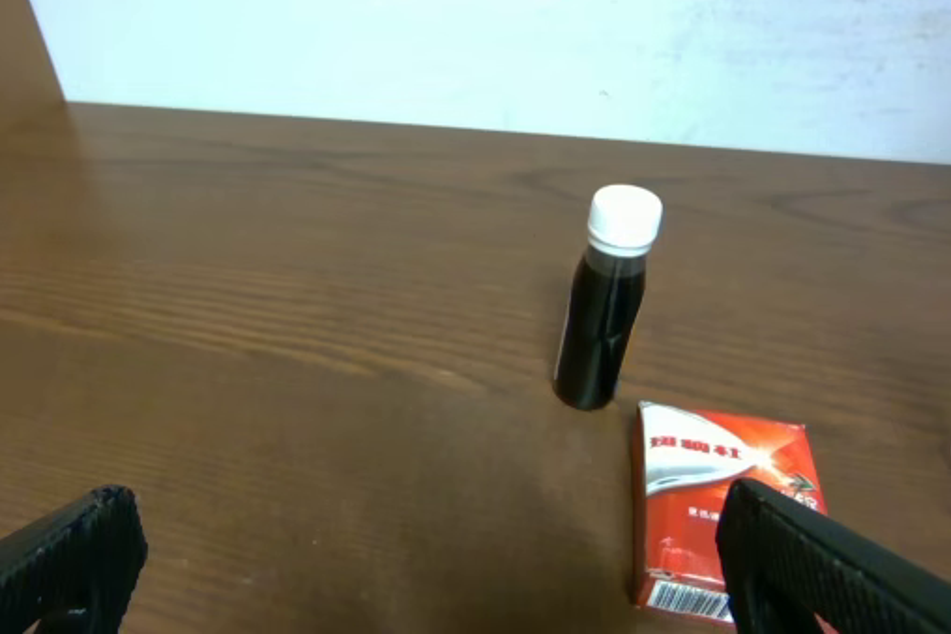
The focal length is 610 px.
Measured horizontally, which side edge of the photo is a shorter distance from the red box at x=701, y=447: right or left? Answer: right
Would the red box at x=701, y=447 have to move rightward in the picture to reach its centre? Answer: no
